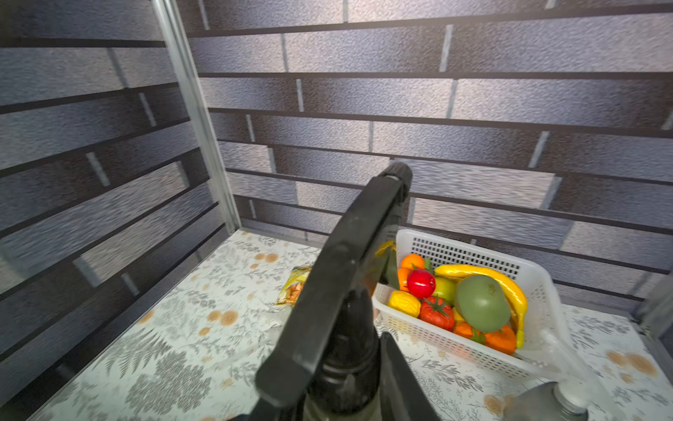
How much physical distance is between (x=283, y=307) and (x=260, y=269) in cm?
15.5

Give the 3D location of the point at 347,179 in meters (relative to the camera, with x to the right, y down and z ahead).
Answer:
(0.023, -0.087, 0.670)

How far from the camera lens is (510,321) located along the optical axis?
50.1 centimetres

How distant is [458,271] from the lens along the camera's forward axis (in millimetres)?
545

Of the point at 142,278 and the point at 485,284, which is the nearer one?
the point at 485,284

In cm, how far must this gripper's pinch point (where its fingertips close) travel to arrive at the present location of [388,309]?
39.6

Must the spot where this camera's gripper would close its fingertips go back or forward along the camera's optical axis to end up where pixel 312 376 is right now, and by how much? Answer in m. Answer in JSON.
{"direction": "back", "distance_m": 0.040}

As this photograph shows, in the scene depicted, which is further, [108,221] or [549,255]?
[549,255]

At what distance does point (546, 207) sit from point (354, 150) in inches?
18.27

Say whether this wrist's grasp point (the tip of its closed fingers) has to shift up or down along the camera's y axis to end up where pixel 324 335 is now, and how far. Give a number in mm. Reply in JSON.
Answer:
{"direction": "up", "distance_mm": 22}

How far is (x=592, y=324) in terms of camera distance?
1.773 ft

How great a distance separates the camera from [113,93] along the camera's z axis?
0.509 meters

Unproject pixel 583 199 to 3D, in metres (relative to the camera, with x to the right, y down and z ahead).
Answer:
(0.527, -0.026, 0.508)

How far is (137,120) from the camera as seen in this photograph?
559 millimetres

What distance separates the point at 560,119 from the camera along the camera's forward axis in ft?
1.502

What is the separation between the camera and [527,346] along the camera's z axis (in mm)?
463

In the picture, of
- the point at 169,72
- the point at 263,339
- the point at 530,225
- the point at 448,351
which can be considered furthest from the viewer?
the point at 169,72

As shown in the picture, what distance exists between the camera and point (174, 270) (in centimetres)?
71.0

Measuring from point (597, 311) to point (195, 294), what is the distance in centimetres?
101.4

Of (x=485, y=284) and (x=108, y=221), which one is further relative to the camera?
(x=108, y=221)

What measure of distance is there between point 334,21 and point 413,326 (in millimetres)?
609

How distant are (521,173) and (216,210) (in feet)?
2.955

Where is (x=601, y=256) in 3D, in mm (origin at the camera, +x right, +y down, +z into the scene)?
(613, 95, 550)

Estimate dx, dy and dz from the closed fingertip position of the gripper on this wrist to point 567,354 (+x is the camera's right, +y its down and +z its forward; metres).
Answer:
(0.279, 0.113, 0.193)

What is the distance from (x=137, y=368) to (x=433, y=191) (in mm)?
757

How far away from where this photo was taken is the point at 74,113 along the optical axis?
457 millimetres

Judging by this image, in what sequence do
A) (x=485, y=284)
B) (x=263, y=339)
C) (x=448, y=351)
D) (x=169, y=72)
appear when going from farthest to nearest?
(x=169, y=72) → (x=263, y=339) → (x=448, y=351) → (x=485, y=284)
